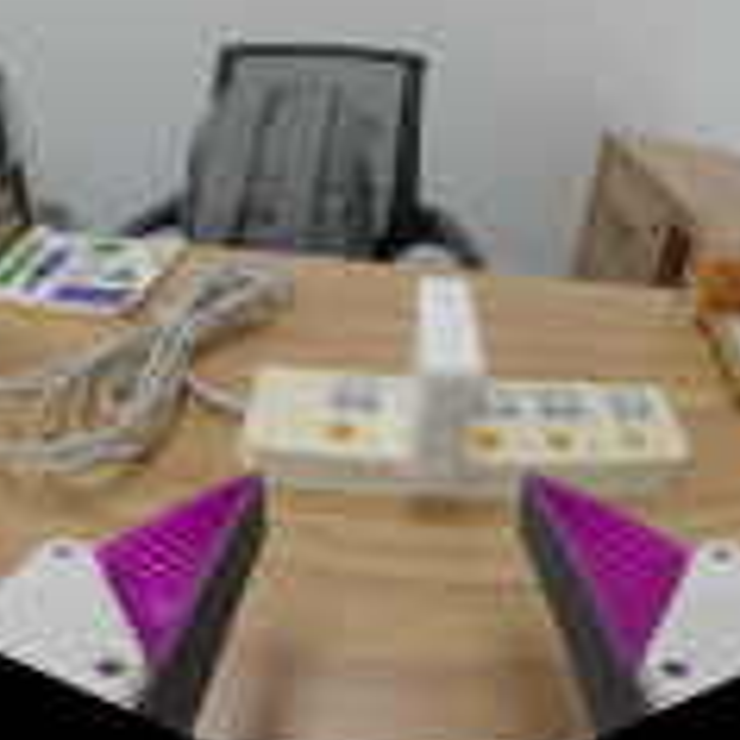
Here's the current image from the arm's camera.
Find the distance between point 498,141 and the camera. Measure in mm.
About 1471 mm.

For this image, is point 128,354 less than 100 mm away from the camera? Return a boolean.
False

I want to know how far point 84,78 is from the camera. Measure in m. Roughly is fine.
About 1.36 m.

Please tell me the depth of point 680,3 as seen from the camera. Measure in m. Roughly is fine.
About 1.14 m.

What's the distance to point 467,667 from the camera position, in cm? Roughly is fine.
About 23 cm.

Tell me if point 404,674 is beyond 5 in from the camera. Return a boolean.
True

